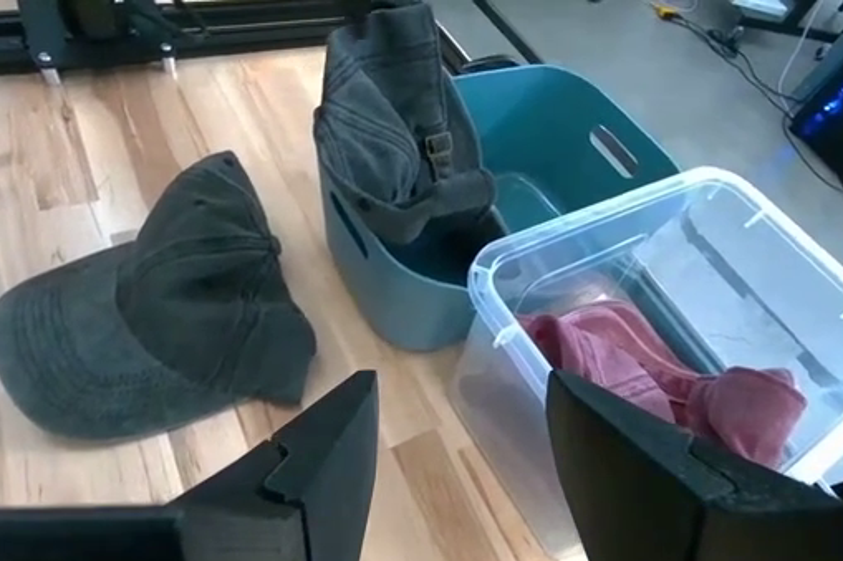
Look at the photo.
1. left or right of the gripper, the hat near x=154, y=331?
left
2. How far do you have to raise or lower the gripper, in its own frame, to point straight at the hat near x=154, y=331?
0.084m down
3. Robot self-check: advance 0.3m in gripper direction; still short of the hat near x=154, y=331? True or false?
false
